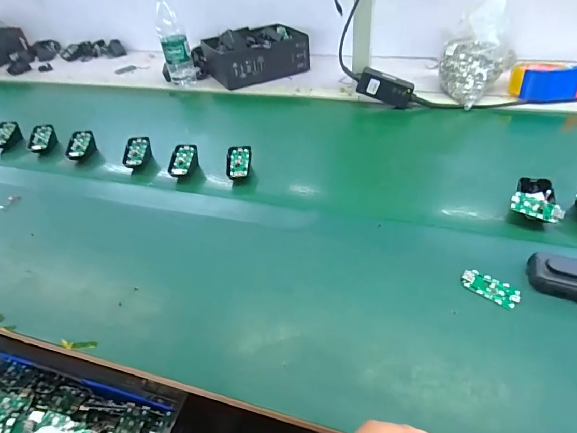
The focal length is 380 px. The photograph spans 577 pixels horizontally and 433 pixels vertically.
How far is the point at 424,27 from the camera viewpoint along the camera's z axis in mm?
1005

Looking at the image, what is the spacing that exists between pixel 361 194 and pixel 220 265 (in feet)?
1.370

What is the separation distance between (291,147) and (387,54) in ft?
1.339

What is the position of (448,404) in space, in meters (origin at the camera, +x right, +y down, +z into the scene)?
(0.159, 0.187, 0.378)

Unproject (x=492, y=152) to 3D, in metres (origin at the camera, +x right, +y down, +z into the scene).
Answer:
(0.472, -0.149, 0.881)

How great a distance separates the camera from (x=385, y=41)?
106.2cm

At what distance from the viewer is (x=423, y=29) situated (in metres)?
1.008

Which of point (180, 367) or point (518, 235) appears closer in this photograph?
point (518, 235)

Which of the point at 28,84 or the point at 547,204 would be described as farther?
the point at 28,84

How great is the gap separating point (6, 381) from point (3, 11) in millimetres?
1390

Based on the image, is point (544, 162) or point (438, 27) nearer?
point (544, 162)

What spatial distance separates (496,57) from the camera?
2.649 ft

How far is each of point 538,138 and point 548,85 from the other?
0.383ft

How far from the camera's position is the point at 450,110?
83.8cm

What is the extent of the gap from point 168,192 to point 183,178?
65 mm

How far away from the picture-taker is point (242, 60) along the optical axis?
3.089ft

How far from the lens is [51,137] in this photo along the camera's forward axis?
0.829 m

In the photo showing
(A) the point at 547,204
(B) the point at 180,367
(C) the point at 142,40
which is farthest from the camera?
(C) the point at 142,40

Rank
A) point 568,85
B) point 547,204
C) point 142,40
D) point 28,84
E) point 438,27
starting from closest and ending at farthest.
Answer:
point 547,204 → point 568,85 → point 438,27 → point 28,84 → point 142,40

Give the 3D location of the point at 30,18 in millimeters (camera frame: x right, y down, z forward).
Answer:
(-926, -711, 1366)

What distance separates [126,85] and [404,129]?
31.00 inches

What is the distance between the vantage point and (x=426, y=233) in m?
0.542

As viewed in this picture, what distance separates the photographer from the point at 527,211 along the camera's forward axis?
53.3 centimetres
